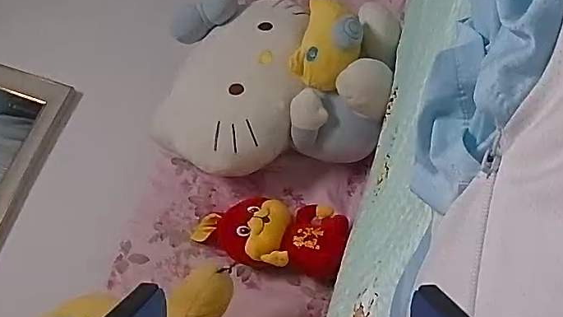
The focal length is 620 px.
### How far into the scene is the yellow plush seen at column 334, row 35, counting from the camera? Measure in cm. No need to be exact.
126 cm

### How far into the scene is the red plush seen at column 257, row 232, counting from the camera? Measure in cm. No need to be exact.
126 cm

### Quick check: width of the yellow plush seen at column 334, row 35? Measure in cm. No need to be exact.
13 cm

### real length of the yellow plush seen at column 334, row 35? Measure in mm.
195 mm

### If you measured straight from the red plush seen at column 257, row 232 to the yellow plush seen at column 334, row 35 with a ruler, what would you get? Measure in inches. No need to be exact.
17 in

